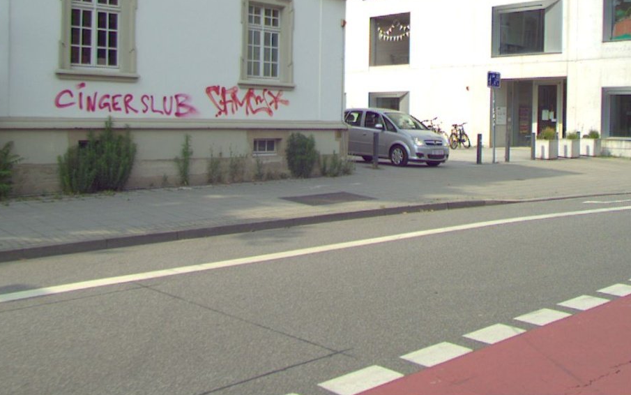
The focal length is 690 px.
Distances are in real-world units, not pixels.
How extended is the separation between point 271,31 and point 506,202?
6.07 metres

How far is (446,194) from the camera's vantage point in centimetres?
1357

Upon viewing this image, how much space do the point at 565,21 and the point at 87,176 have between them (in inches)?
851

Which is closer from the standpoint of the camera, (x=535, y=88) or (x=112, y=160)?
(x=112, y=160)

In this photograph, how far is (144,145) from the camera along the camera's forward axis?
42.2 feet

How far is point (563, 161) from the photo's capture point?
22.4 m

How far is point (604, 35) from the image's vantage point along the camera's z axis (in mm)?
26097

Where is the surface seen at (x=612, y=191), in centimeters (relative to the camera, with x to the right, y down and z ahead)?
(653, -15, 1549)

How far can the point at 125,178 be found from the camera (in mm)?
12285

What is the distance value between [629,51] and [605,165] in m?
5.89

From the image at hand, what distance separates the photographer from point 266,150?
15.1 meters

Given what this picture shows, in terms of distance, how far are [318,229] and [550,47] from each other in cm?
2157

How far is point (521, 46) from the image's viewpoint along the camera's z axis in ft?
104

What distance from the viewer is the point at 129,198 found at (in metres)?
11.4

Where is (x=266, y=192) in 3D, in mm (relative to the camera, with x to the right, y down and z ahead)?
(-907, -105, 12793)

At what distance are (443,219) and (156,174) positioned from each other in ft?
18.0

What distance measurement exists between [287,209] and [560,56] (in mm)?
20166

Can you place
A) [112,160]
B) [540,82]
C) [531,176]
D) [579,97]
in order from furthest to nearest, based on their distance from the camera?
[540,82] > [579,97] > [531,176] > [112,160]

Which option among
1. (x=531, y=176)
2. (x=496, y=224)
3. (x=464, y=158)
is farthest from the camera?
(x=464, y=158)

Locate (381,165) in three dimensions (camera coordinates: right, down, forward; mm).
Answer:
(1783, -863, 18974)

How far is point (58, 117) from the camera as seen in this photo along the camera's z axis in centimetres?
1169

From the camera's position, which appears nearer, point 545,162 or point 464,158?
point 545,162

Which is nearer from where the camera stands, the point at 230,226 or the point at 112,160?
the point at 230,226
